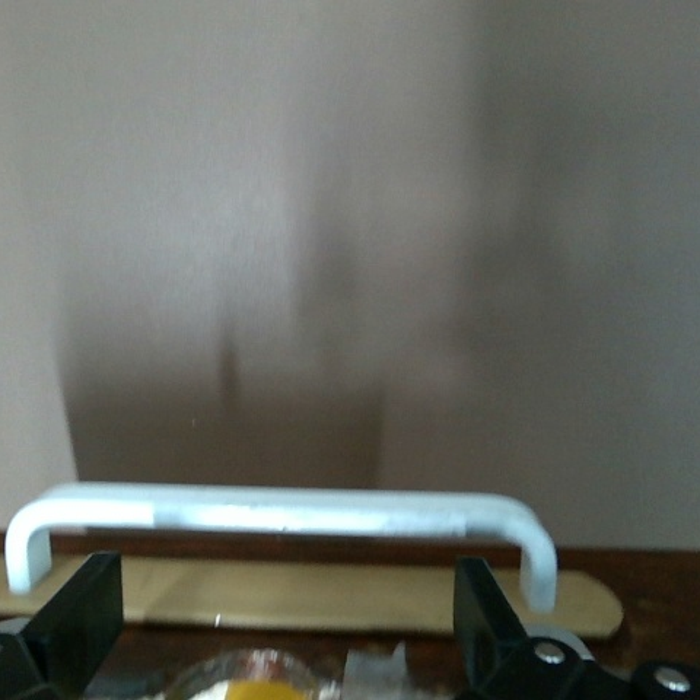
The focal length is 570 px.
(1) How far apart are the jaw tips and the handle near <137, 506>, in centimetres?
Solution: From the end effector fingertips to the handle near <137, 506> it is 5.2 cm.
